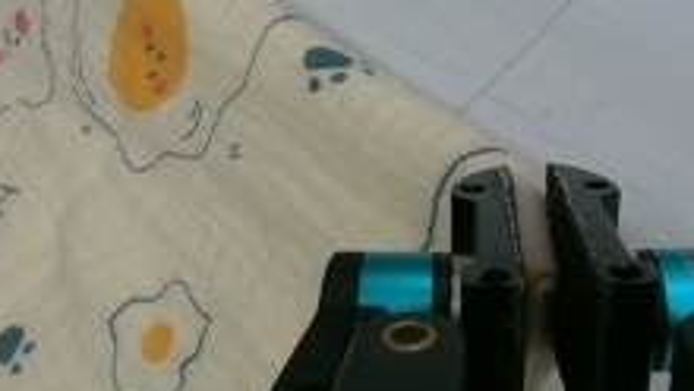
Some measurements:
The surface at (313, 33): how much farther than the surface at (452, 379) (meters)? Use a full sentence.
Compared with the surface at (452, 379), the surface at (313, 33) is farther from the lens by 0.112 metres.
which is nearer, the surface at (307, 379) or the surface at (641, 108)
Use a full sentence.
The nearer to the camera, of the surface at (307, 379) and the surface at (641, 108), is the surface at (307, 379).
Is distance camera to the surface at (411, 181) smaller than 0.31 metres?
yes
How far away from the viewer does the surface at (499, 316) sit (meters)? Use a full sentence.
The distance from the camera to the surface at (499, 316) is 0.074 metres.
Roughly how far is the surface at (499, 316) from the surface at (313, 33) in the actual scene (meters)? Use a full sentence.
The surface at (313, 33) lies at a distance from the surface at (499, 316) of about 0.116 metres.
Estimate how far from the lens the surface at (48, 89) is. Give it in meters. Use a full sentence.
From the lens, the surface at (48, 89) is about 0.240 metres away.
